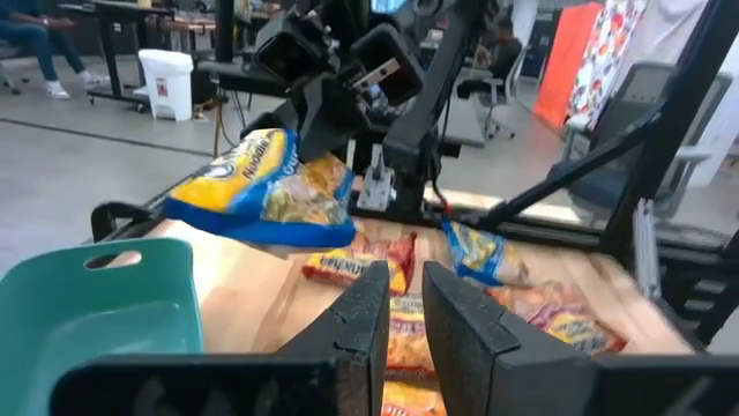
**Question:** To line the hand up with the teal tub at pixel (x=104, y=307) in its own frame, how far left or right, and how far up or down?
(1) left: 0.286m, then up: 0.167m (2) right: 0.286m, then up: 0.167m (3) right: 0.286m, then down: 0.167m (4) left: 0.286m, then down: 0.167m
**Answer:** 4

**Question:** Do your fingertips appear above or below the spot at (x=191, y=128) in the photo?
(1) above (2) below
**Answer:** 2

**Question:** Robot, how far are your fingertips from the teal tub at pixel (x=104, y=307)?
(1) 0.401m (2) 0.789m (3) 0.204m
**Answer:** 1

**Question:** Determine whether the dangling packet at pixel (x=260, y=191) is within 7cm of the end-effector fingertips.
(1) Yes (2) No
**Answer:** 2

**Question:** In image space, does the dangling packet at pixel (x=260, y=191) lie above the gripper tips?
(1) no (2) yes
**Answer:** 2

